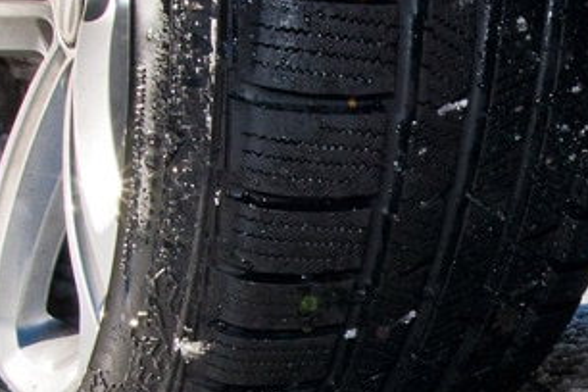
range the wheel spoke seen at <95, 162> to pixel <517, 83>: 0.244 m
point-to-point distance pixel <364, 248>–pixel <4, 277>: 0.281 m
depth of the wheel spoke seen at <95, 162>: 0.714 m
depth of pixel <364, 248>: 0.614 m
